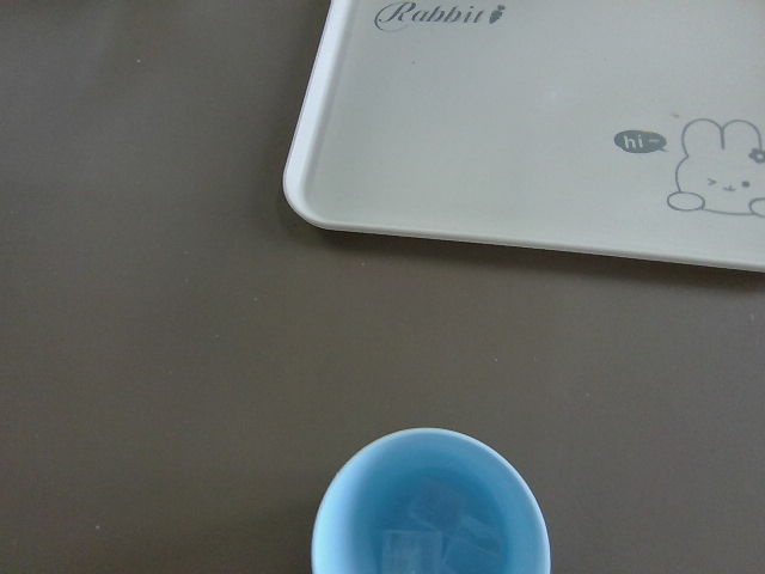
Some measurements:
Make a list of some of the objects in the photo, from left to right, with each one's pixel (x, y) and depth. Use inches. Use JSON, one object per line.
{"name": "light blue cup", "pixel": [375, 493], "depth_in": 9.1}
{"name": "clear ice cube", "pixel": [435, 505], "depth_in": 9.7}
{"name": "clear ice cube", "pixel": [469, 529], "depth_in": 9.5}
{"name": "white rabbit tray", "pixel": [626, 128], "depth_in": 12.8}

